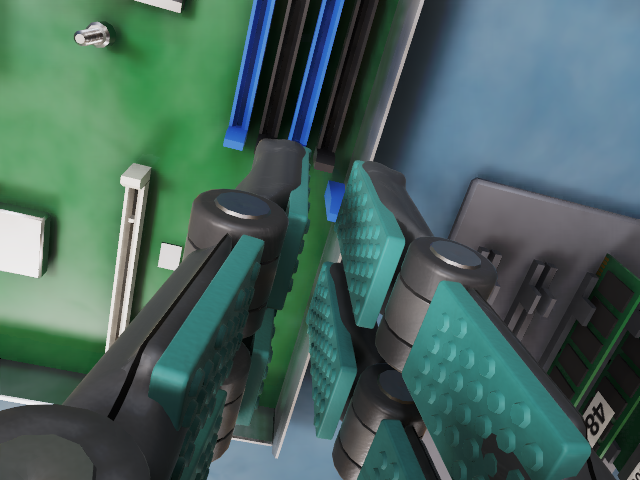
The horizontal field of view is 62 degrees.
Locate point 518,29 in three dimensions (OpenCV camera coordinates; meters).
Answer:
(0.079, -0.084, 0.212)

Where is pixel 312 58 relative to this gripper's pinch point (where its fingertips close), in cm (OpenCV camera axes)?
(0.0, -7.6, 7.0)

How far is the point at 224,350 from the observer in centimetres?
6.7

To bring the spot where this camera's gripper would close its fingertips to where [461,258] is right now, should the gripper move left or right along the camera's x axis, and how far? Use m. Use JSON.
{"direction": "right", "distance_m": 0.027}

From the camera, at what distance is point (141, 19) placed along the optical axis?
199 millimetres

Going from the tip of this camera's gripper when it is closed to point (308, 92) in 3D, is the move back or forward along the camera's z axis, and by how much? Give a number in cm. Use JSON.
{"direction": "forward", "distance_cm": 8.0}

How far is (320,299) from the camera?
142 mm

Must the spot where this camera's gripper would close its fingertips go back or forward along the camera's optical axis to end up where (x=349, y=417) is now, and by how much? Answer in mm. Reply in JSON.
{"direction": "back", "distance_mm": 23}

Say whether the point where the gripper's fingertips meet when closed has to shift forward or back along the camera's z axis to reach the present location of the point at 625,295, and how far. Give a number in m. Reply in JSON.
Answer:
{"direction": "forward", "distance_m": 0.101}

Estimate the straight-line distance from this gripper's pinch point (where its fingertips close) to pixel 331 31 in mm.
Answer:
108

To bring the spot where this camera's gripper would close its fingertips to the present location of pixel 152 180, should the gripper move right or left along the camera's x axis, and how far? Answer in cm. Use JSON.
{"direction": "left", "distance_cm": 6.9}

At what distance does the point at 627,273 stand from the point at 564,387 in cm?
6.3

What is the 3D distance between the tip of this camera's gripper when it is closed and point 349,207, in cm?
1.8

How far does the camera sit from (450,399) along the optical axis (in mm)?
76

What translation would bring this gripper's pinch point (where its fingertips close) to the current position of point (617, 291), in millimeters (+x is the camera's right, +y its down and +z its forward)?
(135, 16, 106)

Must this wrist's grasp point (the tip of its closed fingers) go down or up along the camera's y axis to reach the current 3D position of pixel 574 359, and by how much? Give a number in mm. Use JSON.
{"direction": "down", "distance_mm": 50}

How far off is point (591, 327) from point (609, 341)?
1.4 cm

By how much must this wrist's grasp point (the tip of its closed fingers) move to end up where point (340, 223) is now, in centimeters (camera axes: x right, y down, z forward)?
(0.8, -1.2, 0.7)

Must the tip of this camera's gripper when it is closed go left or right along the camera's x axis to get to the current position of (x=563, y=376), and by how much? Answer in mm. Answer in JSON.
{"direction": "right", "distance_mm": 122}
